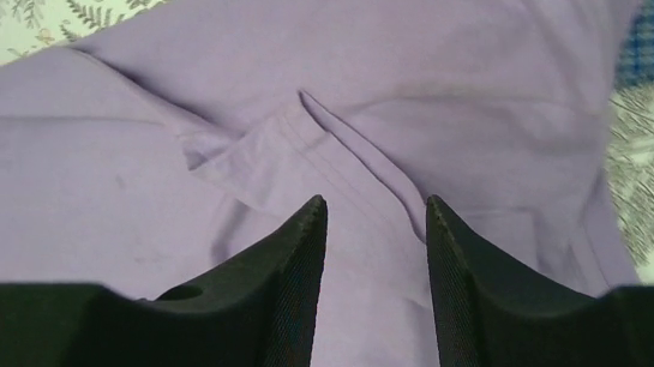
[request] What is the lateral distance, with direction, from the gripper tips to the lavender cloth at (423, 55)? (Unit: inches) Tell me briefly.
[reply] Best guess: 0.8 inches right.
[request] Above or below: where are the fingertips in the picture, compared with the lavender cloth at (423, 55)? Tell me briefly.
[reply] The fingertips appear below the lavender cloth at (423, 55) in the picture.
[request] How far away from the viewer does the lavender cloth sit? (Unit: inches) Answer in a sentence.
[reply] The camera is 7.7 inches from the lavender cloth.
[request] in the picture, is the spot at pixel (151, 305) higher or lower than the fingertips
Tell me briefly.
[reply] In the picture, the spot at pixel (151, 305) appears lower than the fingertips.
